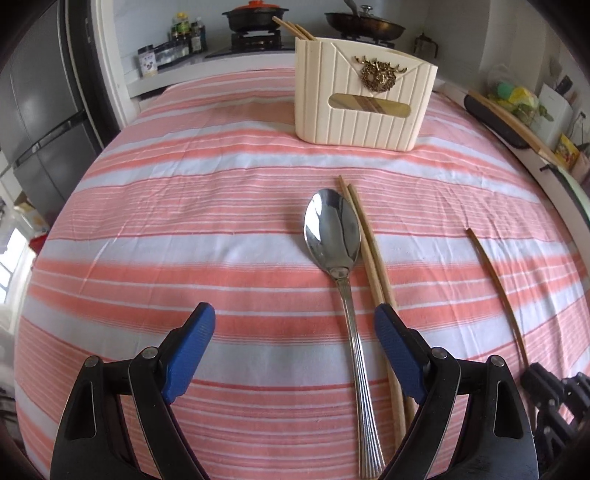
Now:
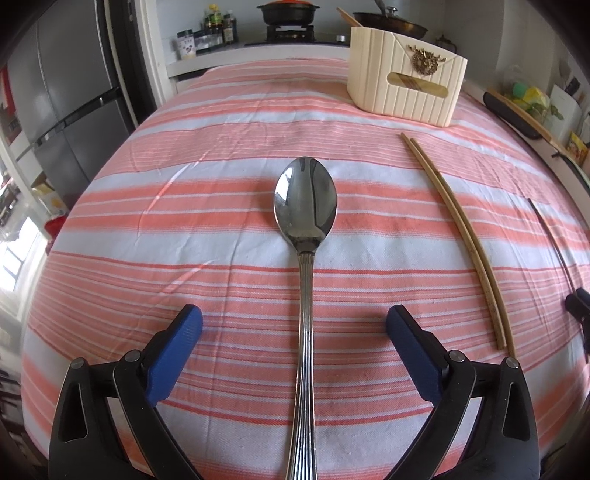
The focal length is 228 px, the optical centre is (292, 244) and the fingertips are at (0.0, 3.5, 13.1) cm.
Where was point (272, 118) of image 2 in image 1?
[196, 167]
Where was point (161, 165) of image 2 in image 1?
[92, 234]
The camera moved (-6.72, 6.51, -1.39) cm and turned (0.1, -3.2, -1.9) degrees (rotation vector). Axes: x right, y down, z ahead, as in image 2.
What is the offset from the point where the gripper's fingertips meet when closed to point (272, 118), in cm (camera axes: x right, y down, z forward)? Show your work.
Match in image 1: (196, 167)
Lens distortion: too large to triangulate
Estimated depth: about 24.0 cm
Right of the camera: about -2.4 cm
Down from the camera: about -14.9 cm
From the fingertips = (right, down, depth) - fingertips = (-2.4, -14.9, 24.0) - (0.0, 3.5, 13.1) = (-2.4, -18.4, 10.9) cm
Would closing now pinch that exact spot? no
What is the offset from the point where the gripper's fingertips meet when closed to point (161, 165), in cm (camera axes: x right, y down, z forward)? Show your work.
Match in image 1: (92, 234)
Lens distortion: too large to triangulate
Estimated depth: about 19.4 cm
Right of the camera: about -13.4 cm
Down from the camera: about -8.0 cm
From the fingertips = (right, down, depth) - fingertips = (-13.4, -8.0, 19.4) - (0.0, 3.5, 13.1) = (-13.4, -11.5, 6.3) cm
Would closing now pinch that exact spot? no
